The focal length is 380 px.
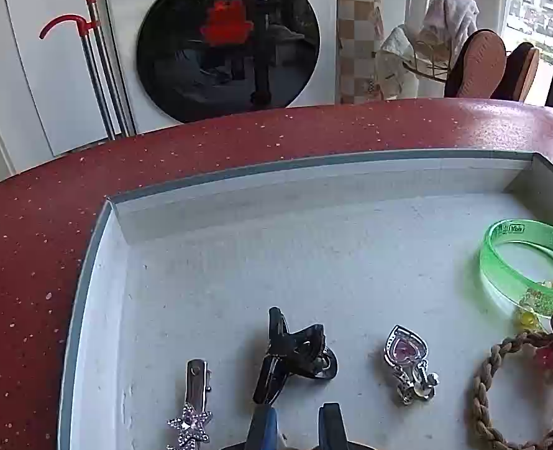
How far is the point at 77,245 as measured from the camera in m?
0.231

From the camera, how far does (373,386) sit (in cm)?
13.7

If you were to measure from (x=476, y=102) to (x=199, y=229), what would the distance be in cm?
36.2

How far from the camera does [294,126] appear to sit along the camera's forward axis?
1.107ft

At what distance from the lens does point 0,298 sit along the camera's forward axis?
0.661 ft

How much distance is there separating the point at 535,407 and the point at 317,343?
0.099 metres

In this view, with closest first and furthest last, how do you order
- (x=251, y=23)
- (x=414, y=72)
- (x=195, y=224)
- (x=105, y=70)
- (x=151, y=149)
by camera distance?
(x=195, y=224) → (x=151, y=149) → (x=105, y=70) → (x=414, y=72) → (x=251, y=23)

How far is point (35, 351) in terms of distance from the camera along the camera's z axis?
167 millimetres

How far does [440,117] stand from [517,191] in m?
0.140

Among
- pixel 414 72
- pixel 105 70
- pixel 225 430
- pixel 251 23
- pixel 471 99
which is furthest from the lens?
pixel 251 23

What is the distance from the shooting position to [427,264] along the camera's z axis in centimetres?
18.8

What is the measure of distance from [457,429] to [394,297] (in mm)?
69

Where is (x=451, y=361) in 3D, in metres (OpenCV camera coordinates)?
(0.074, 0.055, 0.143)

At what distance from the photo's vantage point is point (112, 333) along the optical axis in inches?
6.50

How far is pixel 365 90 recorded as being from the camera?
1.190 metres

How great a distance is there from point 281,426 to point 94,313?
9.4 centimetres

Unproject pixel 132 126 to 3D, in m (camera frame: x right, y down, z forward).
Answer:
(-0.411, -0.301, 1.033)

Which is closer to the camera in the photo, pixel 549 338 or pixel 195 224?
pixel 549 338

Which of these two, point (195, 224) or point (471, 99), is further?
point (471, 99)

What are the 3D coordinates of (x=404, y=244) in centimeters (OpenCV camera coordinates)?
(6.9, 0.9, 20.0)

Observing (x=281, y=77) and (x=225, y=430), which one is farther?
(x=281, y=77)

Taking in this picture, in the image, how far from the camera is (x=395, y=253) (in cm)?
19.6

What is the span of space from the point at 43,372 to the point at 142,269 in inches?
3.04
